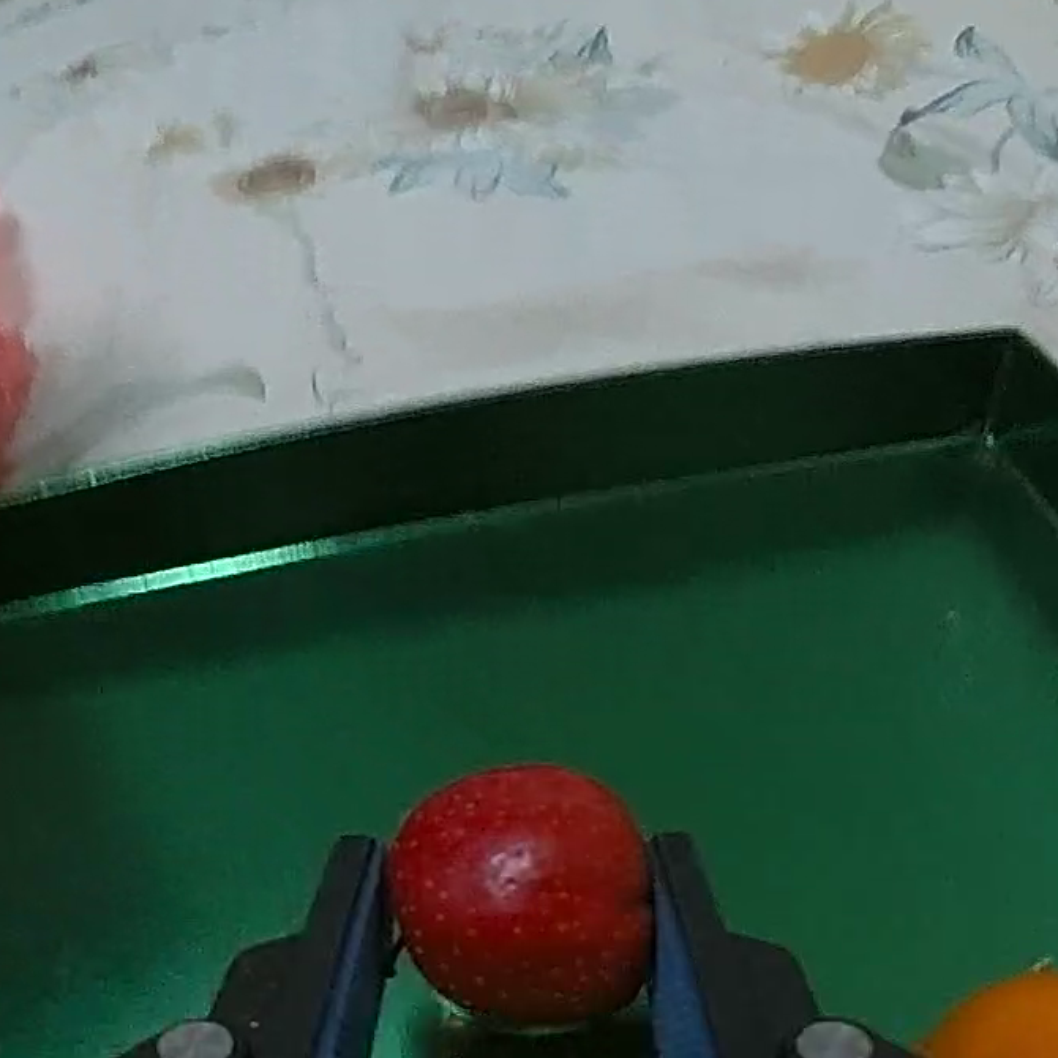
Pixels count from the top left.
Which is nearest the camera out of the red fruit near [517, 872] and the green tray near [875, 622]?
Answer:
red fruit
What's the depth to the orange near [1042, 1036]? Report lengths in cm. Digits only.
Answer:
9.3
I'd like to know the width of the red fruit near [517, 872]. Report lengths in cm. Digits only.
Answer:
2.8
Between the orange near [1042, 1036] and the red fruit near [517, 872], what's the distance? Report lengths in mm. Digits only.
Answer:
65
